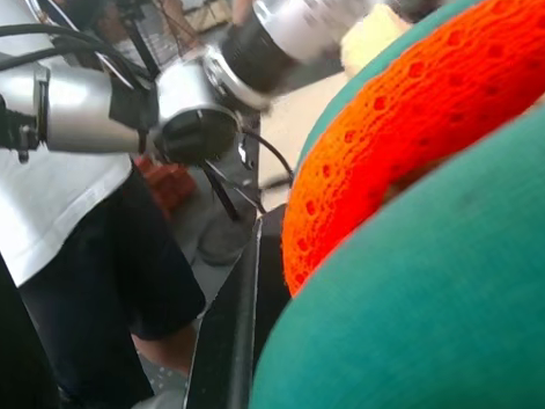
10 centimetres: is point column 481, row 227 farther than that from the camera? (Y/N)
N.

Quick one: depth of point column 406, row 363?
5.1 centimetres.

how far away is point column 103, row 225 from the camera in this shot
64.9 centimetres.

Tell me the distance from the viewpoint to point column 8, row 227.
54.6 centimetres.

For this image, determine the depth of point column 395, row 220.
5.7 centimetres.

